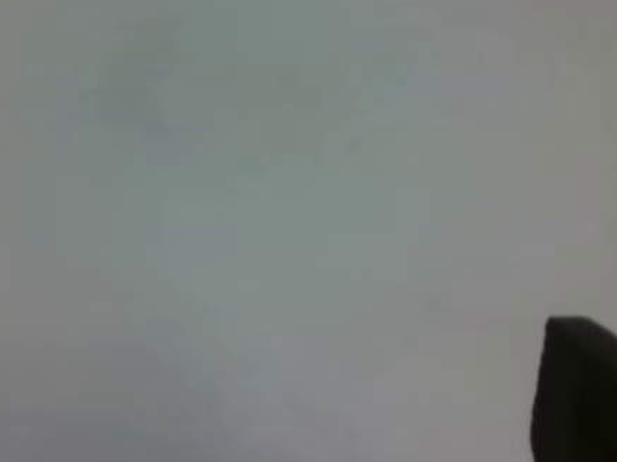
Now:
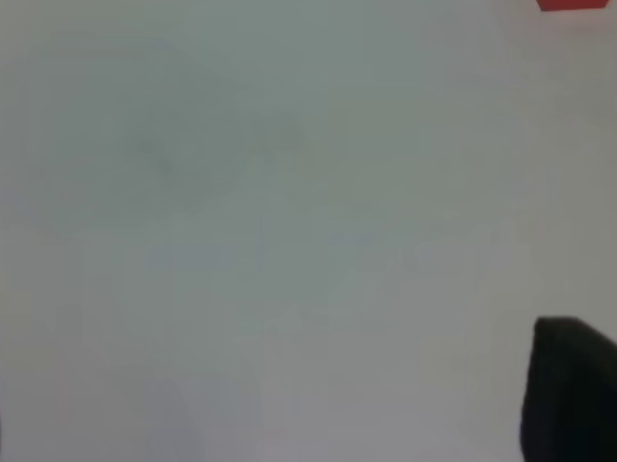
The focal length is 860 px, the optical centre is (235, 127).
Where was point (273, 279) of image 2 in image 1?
[257, 233]
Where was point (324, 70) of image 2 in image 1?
[310, 7]
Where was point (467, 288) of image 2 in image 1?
[455, 239]
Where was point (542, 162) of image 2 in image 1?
[534, 105]
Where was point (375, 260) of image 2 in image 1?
[361, 211]
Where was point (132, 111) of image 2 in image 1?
[108, 54]
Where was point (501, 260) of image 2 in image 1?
[490, 209]
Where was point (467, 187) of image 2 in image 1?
[457, 133]
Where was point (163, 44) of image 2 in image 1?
out of view
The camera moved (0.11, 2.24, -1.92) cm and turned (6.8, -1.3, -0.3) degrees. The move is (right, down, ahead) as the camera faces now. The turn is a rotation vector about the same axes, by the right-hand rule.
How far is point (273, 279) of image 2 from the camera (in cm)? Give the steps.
Same point in image 1: (257, 233)
Lens distortion: small
With the camera's turn undone = (257, 233) rotated by (-6.8, 1.3, 0.3) degrees = (276, 339)
Parallax in y = 339 − 279 = 60 px
Pixels from centre = 339 − 127 = 212 px
Depth = (focal length × move down − pixels from centre × move ahead) ÷ parallax = (860 × 2.24 − 212 × (-1.92)) ÷ 60 = (1926.4 − (-407.04)) ÷ 60 = 2333.44 ÷ 60 = 38.9 cm
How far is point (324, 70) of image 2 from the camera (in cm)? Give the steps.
Same point in image 1: (310, 7)
Lens distortion: small
With the camera's turn undone = (310, 7) rotated by (-6.8, 1.3, 0.3) degrees = (329, 110)
Parallax in y = 110 − 70 = 40 px
Pixels from centre = 110 − 127 = -17 px
Depth = (focal length × move down − pixels from centre × move ahead) ÷ parallax = (860 × 2.24 − (-17) × (-1.92)) ÷ 40 = (1926.4 − 32.64) ÷ 40 = 1893.76 ÷ 40 = 47.3 cm
